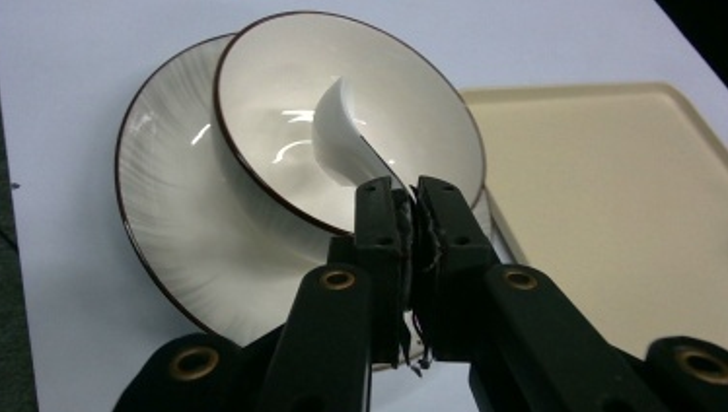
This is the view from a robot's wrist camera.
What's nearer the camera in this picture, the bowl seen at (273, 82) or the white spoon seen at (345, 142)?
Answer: the white spoon
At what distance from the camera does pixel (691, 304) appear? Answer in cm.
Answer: roughly 32cm
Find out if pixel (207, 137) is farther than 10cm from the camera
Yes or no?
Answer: yes
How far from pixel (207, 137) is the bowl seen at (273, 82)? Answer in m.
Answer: roughly 0.05m
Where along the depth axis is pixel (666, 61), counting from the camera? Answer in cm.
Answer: roughly 55cm
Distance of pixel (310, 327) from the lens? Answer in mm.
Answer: roughly 61mm
